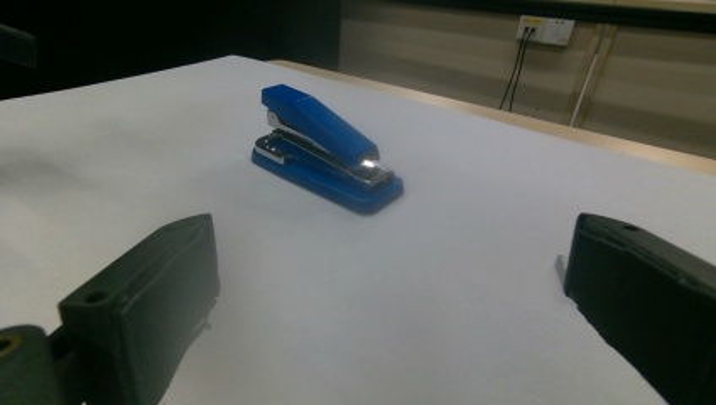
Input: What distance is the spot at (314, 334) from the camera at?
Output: 6.9 in
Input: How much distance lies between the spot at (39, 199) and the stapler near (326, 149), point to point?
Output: 8.3 in
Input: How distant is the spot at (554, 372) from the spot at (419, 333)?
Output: 2.4 in
